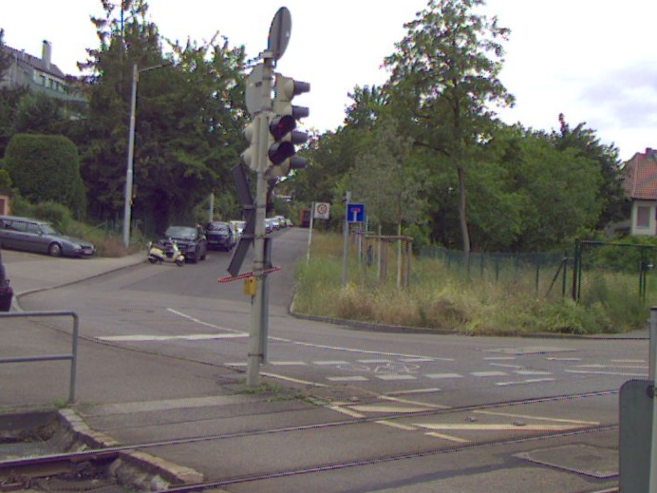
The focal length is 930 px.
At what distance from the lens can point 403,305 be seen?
2039 cm

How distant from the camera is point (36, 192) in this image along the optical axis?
1732 inches

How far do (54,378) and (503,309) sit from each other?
38.2 feet

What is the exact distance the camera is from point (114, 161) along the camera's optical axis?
159 feet

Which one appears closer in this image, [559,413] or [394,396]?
[559,413]

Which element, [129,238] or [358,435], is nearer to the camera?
[358,435]

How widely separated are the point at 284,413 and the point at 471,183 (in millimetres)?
64853

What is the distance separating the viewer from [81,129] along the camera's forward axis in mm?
52777

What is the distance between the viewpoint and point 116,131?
47.9 meters

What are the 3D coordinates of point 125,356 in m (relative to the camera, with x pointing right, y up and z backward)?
(-2.51, -1.31, -11.27)

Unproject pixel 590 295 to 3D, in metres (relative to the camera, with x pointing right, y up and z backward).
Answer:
(5.28, -0.98, -20.17)

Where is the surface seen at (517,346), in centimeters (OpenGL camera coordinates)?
(276, -143, -1446)

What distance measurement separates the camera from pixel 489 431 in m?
8.15

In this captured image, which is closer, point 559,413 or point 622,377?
point 622,377

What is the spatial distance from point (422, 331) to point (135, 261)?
20.0m

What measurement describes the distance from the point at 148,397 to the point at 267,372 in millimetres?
1803

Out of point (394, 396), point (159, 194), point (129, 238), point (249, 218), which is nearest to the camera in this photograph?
point (394, 396)

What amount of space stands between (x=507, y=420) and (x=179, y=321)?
26.6 feet

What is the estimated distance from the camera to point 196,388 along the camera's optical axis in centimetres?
967

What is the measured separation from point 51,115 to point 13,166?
7.66 meters

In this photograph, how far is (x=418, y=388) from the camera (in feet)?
34.6

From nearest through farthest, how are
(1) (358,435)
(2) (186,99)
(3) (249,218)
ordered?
(1) (358,435) → (3) (249,218) → (2) (186,99)

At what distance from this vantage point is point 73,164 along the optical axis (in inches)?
1792
